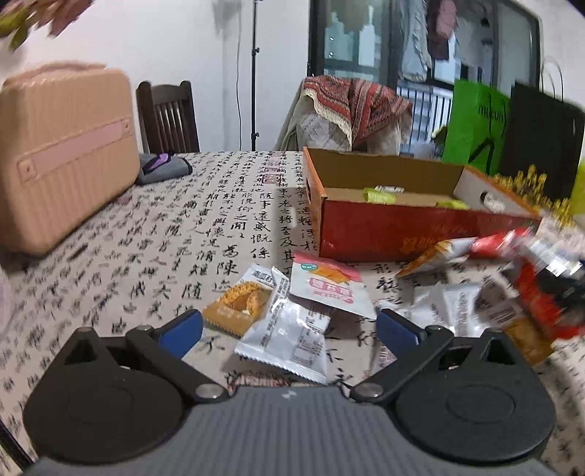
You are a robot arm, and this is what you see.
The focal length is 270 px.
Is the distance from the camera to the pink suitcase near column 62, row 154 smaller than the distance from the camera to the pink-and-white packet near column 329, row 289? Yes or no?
No
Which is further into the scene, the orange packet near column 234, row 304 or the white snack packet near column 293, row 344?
The orange packet
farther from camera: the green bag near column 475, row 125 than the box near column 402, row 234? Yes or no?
Yes
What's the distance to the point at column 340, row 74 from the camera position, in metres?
1.822 metres
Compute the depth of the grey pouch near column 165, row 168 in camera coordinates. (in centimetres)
51.4 centimetres
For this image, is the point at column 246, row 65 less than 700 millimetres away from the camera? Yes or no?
No
